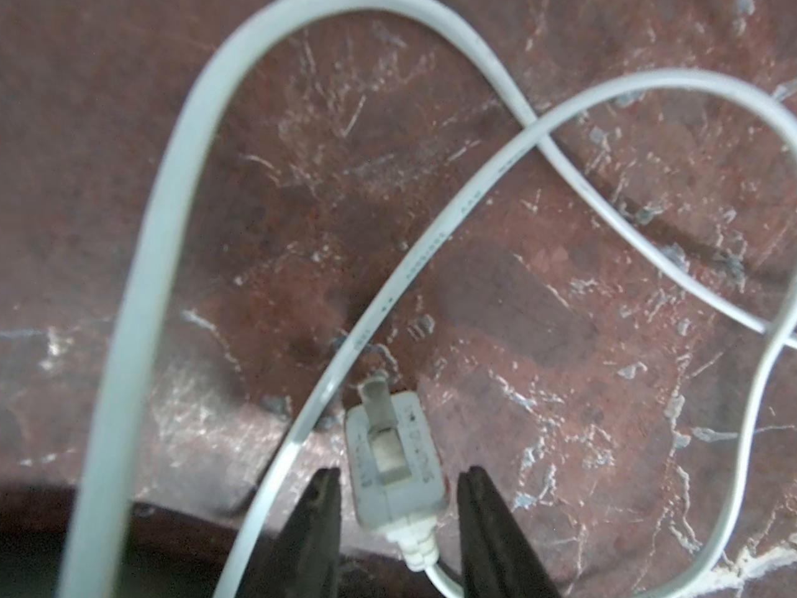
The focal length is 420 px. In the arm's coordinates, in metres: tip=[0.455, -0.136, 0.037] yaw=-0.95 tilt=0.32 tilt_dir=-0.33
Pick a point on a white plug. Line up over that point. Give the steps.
White plug: at (409, 488)
Spot straight below the gripper: (398, 484)
Error right in the image ≈ -0.001 m
Error up in the image ≈ 0.011 m
Image right, in the arm's axes = (cos(yaw), sin(yaw)) = (cos(-0.95), sin(-0.95)) = (0.582, -0.813)
Image up, in the arm's axes = (-sin(yaw), cos(yaw)) = (0.813, 0.582)
Move = error right · image right + error up · image up = -0.001 · (0.582, -0.813) + 0.011 · (0.813, 0.582) = (0.008, 0.007) m
Goal = tip + move = (0.455, -0.136) + (0.008, 0.007) = (0.463, -0.129) m
Distance to move = √(0.008² + 0.007²) = 0.011 m
Lined up to begin with (within 0.02 m)? 0.011 < 0.02, so yes
